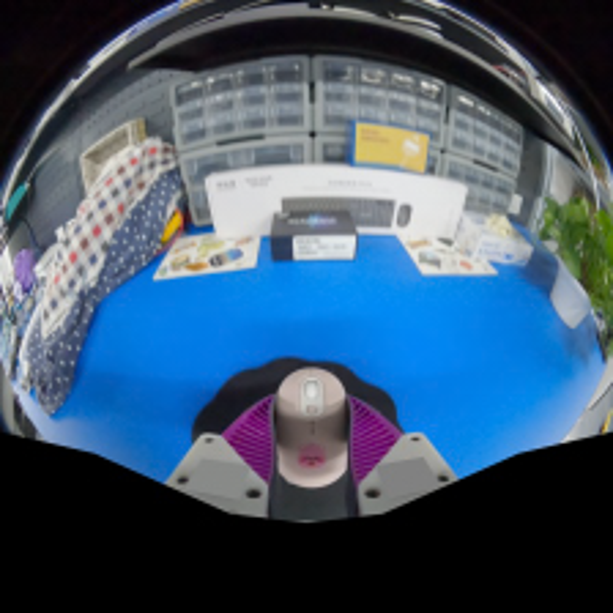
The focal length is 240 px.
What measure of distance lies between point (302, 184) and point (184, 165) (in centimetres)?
27.1

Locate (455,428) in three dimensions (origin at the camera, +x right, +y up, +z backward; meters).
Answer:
(0.164, -0.136, -0.199)

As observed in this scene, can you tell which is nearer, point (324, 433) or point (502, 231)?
point (324, 433)

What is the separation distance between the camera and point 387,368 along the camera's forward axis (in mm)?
263

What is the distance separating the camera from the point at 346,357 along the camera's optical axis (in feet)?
0.907

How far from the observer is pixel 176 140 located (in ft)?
1.171

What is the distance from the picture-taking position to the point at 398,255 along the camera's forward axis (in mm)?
424

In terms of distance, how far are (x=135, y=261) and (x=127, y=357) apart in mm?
225

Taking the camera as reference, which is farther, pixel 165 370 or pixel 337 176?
pixel 337 176

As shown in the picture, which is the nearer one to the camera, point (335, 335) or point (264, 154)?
point (335, 335)

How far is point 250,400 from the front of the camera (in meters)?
0.235

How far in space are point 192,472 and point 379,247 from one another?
0.453m

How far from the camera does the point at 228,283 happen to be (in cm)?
37.6

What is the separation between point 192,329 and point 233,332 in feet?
0.210

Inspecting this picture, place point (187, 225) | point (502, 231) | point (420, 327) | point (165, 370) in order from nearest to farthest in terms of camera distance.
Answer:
point (165, 370)
point (420, 327)
point (502, 231)
point (187, 225)

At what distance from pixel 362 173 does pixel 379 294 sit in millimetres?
226

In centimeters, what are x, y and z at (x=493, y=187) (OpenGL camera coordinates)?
(50.2, 31.8, -42.5)

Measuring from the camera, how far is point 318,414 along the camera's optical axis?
12.4 cm

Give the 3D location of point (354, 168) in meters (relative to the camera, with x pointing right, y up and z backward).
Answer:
(0.086, 0.249, -0.377)

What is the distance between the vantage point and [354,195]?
1.360 ft

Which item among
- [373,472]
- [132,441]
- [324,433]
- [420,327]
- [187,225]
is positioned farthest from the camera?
[187,225]

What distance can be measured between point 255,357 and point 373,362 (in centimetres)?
14.0

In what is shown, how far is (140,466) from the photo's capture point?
0.545 ft
